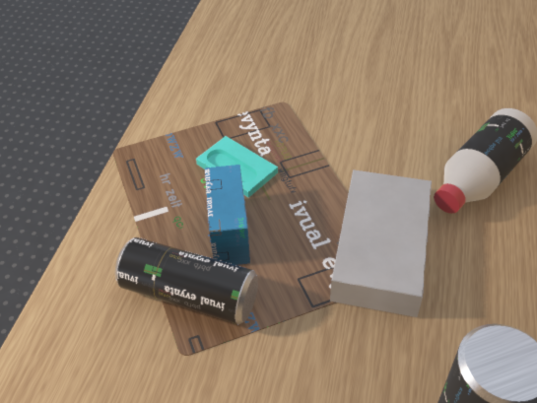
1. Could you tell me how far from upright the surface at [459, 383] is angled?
0°
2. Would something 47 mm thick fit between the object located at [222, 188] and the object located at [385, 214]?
Yes
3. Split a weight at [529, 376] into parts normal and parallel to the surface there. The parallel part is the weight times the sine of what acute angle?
0°
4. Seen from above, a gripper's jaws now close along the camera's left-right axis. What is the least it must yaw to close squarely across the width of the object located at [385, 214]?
14°
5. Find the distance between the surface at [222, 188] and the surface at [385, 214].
171 mm
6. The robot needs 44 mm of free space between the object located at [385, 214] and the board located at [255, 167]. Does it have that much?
Yes
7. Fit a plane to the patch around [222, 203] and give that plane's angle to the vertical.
90°
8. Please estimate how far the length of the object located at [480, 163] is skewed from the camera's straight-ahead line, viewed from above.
43°
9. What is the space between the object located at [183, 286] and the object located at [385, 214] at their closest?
70 mm
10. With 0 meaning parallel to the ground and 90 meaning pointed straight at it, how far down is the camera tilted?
48°
